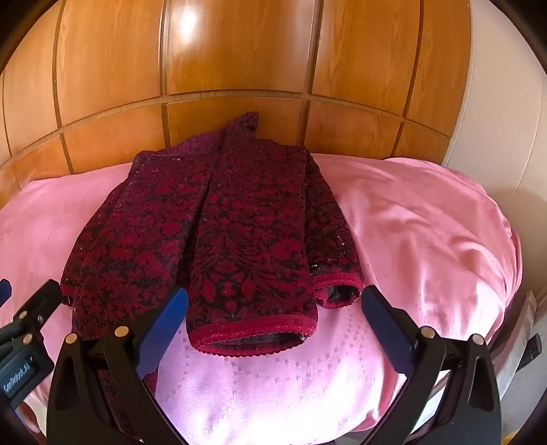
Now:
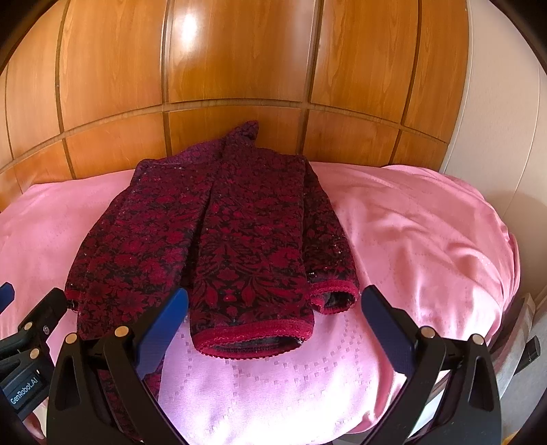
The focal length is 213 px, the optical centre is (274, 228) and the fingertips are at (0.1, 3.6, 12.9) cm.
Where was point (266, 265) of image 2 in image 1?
[267, 256]
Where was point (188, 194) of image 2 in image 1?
[186, 184]
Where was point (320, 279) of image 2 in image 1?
[323, 272]
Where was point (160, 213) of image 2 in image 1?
[158, 205]
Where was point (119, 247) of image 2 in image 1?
[115, 240]
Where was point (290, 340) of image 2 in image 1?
[293, 337]
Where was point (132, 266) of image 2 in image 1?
[128, 259]
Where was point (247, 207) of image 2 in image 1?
[247, 198]
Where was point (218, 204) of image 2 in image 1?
[217, 194]
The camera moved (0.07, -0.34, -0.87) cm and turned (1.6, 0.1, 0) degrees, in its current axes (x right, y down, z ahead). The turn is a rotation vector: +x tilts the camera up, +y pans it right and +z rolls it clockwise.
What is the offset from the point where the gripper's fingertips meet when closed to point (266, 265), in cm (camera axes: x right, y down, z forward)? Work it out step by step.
Match in image 1: (267, 256)
Lens distortion: small
With the camera's turn undone = (267, 256) rotated by (-1.6, -0.1, 0) degrees = (267, 262)
Disparity in y = 262 - 265 = -3 px, too small to triangulate
Estimated depth ~ 17.7 cm
Right of the camera = (x - centre x) * depth / focal length = (266 - 274) * 17.7 / 213 = -0.7 cm
Down from the camera = (y - centre y) * depth / focal length = (265 - 228) * 17.7 / 213 = 3.1 cm
Offset = (right, down, depth) - fingertips = (-0.7, 3.1, 17.7) - (0.1, 3.6, 12.9) = (-0.8, -0.5, 4.8) cm
If I closed now, would that point be between the fingertips? no
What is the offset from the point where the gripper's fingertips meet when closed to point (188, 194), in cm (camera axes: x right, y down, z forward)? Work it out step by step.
Match in image 1: (186, 184)
Lens distortion: small
With the camera's turn undone = (186, 184) rotated by (-1.6, -0.1, 0) degrees = (186, 190)
Disparity in y = 190 - 194 = -4 px, too small to triangulate
Estimated depth ~ 25.4 cm
Right of the camera ~ -11.0 cm
Down from the camera ~ -4.4 cm
Offset = (right, down, depth) - fingertips = (-11.0, -4.4, 25.4) - (0.1, 3.6, 12.9) = (-11.1, -8.0, 12.5) cm
If I closed now, would that point be between the fingertips? no
